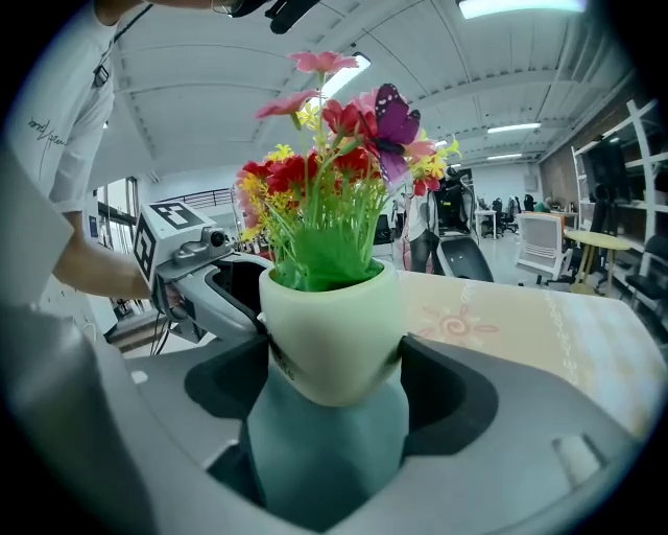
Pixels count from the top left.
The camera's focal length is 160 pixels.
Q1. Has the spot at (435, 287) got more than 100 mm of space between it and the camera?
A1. yes

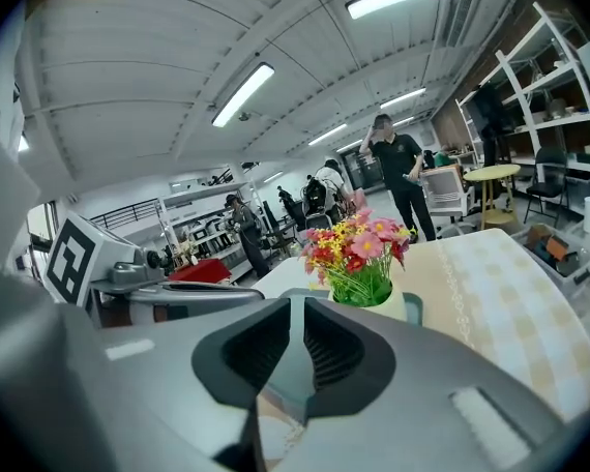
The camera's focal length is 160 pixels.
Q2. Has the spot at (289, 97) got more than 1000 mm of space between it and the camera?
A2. yes

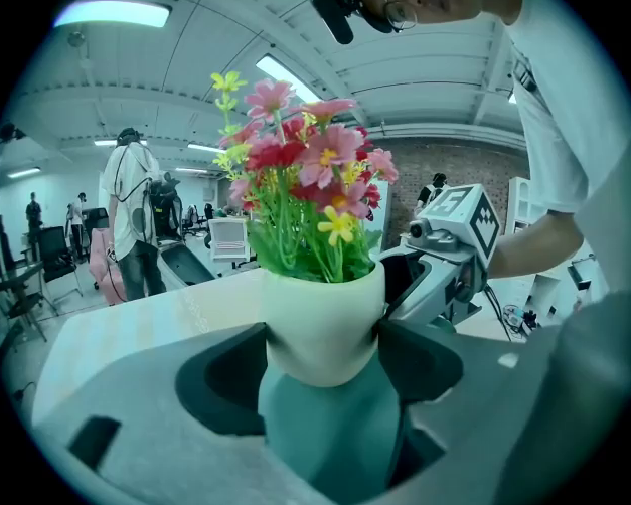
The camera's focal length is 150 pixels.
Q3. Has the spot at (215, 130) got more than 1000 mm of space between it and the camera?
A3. yes

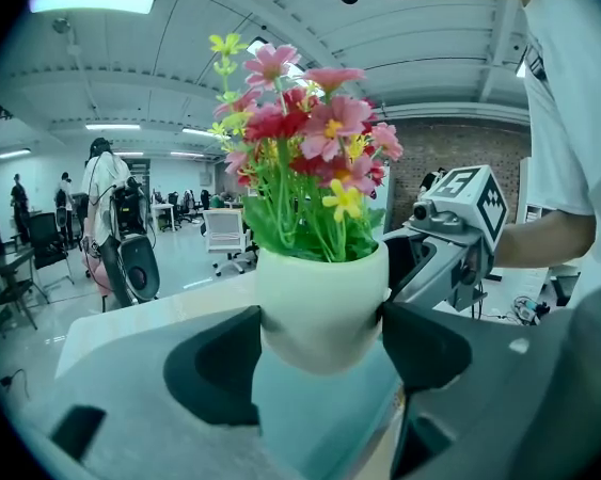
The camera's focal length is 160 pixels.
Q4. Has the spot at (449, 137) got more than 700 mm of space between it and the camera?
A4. yes

